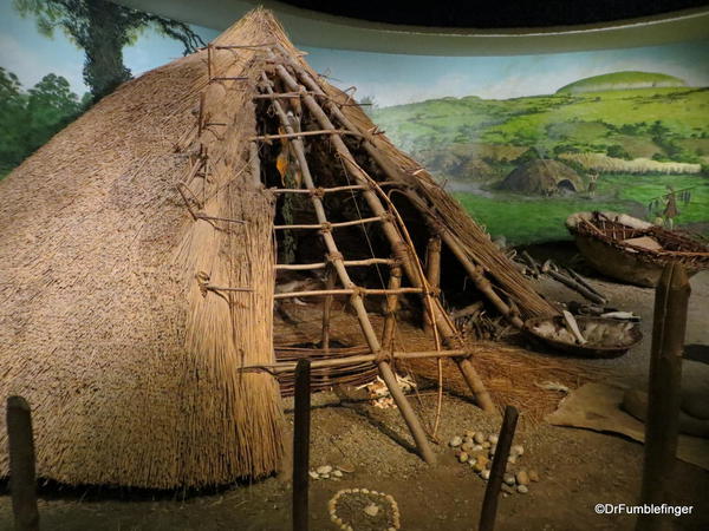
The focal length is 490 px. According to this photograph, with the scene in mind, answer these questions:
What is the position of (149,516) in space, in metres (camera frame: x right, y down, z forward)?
(-0.82, 1.00, 1.96)

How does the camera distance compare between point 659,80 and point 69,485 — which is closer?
point 69,485

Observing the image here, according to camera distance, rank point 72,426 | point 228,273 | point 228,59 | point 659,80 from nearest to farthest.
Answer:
point 72,426 → point 228,273 → point 228,59 → point 659,80

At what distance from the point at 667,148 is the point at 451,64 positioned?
289 centimetres

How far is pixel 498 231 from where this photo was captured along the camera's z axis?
698 centimetres

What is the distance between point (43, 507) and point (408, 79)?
6049 mm

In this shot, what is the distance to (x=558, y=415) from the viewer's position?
277 centimetres

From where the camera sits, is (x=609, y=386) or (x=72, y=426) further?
(x=609, y=386)

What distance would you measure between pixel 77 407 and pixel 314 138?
2.68 metres

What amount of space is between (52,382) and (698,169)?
6.84 metres

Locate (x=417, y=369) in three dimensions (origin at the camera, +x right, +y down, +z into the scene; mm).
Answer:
(426, 705, 3318)

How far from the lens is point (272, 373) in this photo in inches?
88.0

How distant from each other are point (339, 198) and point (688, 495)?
3.12 meters

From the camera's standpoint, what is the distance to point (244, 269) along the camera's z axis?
2426 mm

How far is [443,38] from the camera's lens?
5.46m

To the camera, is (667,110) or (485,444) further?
(667,110)

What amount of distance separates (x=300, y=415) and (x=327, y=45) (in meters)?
5.24

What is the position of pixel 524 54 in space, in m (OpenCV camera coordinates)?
(2.11, -2.63, 6.13)

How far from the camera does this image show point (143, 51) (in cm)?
455

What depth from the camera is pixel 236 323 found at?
2.28 m

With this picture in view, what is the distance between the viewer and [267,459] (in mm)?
2131

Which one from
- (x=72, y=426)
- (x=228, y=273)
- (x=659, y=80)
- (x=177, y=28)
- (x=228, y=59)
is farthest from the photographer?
(x=659, y=80)

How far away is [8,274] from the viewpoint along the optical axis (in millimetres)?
2496
